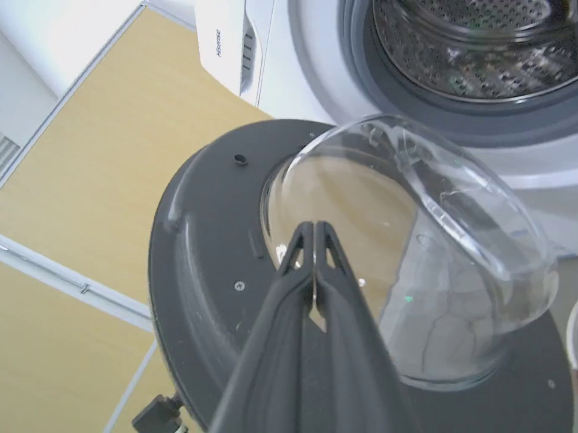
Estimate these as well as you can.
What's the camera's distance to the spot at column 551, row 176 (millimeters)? Approximately 388 mm.
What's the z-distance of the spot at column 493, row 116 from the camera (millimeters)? Approximately 386 mm.
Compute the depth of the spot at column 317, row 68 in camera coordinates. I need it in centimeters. Approximately 42.3 cm.
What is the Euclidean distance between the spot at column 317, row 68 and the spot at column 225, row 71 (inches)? Approximately 7.2 in.
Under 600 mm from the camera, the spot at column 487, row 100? Yes.
